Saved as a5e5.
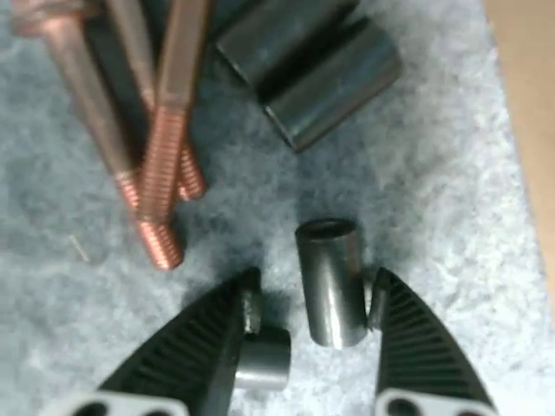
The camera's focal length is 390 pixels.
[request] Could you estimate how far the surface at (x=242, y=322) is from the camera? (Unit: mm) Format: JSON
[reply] {"estimate_mm": 115}
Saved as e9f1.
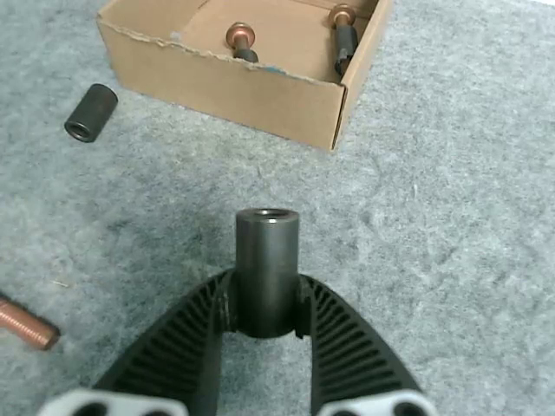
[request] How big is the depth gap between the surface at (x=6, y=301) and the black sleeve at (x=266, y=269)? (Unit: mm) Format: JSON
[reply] {"estimate_mm": 62}
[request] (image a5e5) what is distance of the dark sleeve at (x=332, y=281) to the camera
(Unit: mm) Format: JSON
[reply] {"estimate_mm": 109}
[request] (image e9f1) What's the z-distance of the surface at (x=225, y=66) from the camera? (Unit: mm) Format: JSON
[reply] {"estimate_mm": 213}
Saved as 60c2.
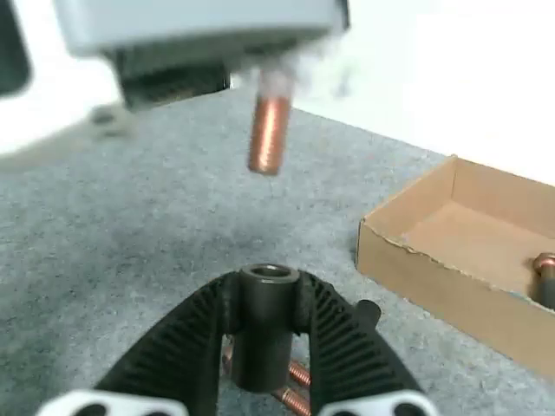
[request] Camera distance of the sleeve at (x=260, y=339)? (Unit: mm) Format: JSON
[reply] {"estimate_mm": 109}
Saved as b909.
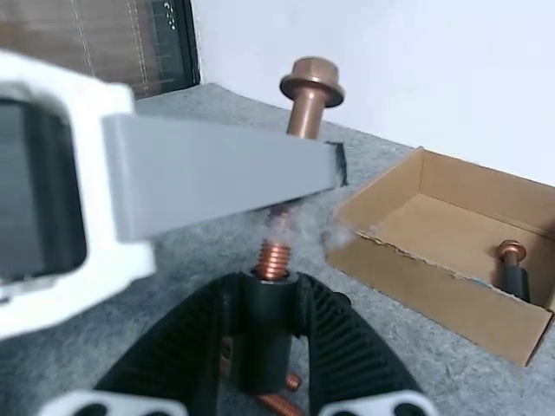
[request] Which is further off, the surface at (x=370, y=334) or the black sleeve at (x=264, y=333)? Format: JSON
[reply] {"estimate": "black sleeve at (x=264, y=333)"}
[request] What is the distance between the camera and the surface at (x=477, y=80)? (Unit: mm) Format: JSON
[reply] {"estimate_mm": 422}
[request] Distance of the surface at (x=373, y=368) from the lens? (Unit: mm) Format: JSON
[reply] {"estimate_mm": 85}
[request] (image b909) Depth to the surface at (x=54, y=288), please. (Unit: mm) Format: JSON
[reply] {"estimate_mm": 65}
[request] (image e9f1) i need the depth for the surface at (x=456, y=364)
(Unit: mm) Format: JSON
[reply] {"estimate_mm": 172}
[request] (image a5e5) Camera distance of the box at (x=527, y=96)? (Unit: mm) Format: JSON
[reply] {"estimate_mm": 106}
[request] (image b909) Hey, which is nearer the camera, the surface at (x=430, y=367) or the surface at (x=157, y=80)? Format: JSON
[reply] {"estimate": "surface at (x=430, y=367)"}
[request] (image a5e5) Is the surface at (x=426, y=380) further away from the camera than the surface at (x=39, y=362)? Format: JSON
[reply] {"estimate": false}
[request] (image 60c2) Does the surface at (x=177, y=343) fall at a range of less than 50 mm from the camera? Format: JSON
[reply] {"estimate": false}
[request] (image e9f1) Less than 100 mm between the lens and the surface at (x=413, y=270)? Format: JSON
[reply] {"estimate": false}
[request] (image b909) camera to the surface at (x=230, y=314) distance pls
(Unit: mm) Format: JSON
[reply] {"estimate_mm": 115}
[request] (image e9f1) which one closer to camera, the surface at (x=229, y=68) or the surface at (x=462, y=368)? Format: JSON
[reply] {"estimate": "surface at (x=462, y=368)"}
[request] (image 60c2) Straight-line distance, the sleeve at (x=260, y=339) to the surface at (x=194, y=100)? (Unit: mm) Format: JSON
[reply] {"estimate_mm": 667}
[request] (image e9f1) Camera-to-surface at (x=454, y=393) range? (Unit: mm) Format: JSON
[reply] {"estimate_mm": 166}
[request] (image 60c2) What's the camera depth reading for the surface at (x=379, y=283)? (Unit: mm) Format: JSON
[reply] {"estimate_mm": 302}
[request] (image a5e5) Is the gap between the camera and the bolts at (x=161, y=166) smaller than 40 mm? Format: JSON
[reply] {"estimate": false}
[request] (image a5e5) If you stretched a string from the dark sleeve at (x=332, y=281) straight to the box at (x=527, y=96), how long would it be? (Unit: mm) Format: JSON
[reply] {"estimate_mm": 73}
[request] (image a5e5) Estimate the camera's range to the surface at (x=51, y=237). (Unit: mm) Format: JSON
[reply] {"estimate_mm": 109}
